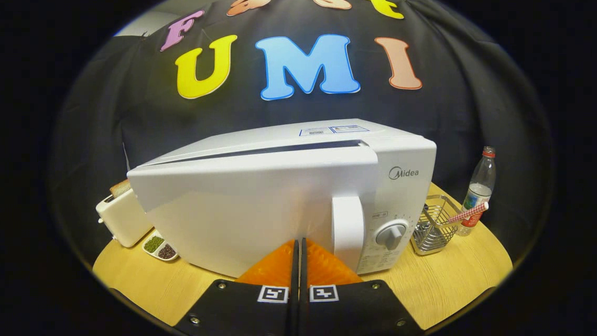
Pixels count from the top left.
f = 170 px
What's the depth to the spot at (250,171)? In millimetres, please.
116
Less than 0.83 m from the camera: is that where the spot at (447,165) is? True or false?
true
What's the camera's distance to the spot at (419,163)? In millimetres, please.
113
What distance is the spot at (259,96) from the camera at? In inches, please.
21.2
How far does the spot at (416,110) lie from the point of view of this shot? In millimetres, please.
487
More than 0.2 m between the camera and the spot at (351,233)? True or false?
false
